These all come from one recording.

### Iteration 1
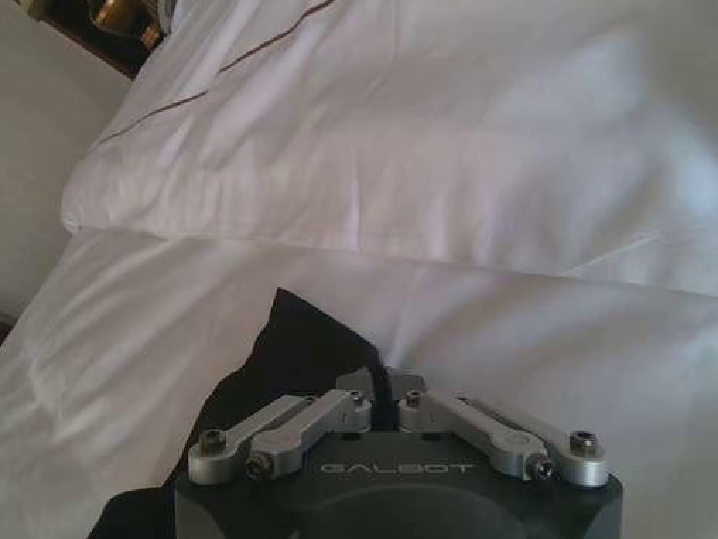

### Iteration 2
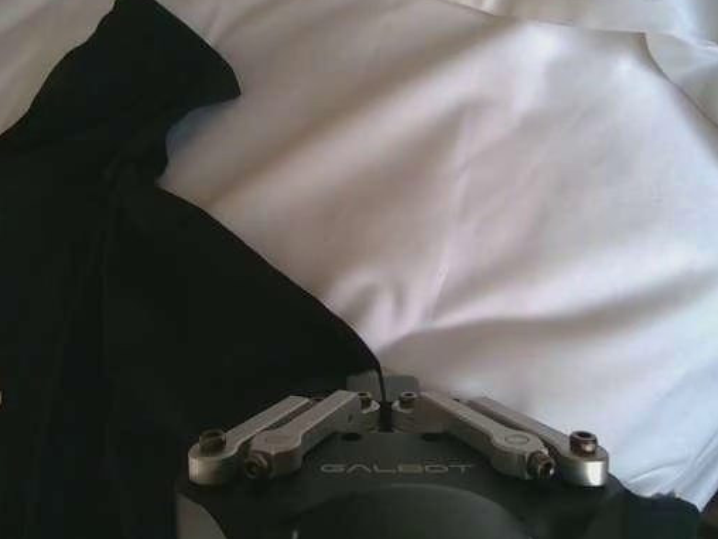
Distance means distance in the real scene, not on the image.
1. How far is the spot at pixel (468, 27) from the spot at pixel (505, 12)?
Around 1.9 cm, point to point.
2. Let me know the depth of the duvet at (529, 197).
About 26.2 cm.
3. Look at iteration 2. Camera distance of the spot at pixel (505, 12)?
That's 26.7 cm.
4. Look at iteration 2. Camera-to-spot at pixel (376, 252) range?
The depth is 26.5 cm.
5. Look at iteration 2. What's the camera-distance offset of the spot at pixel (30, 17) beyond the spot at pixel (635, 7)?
Something like 28.1 cm.
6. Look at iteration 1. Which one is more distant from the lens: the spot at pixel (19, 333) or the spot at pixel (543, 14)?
The farther one is the spot at pixel (19, 333).
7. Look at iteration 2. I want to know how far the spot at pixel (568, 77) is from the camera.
About 26.5 cm.
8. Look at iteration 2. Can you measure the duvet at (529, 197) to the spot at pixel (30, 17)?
I'd say 51.6 cm.
